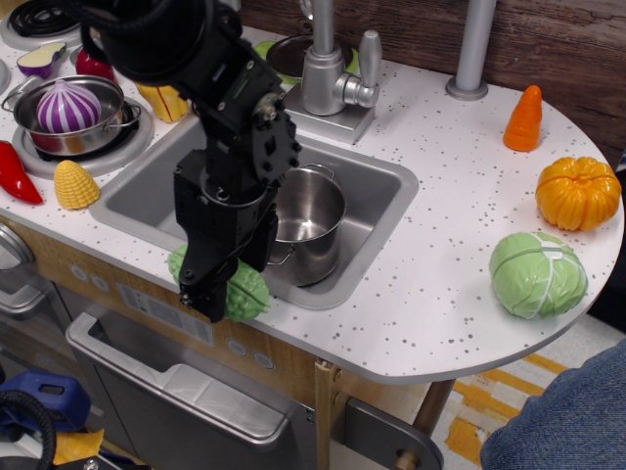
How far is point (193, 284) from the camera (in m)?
0.356
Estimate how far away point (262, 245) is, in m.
0.428
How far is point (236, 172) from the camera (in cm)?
32.6
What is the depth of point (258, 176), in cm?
32.7
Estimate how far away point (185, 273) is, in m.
0.358
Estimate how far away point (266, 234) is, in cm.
41.7
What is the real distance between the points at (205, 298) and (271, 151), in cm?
11.1
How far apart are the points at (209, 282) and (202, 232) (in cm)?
3.2
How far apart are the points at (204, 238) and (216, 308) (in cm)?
4.7
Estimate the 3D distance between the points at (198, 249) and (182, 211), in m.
0.027
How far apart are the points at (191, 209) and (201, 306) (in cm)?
7.7
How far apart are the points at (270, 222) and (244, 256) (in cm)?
4.9
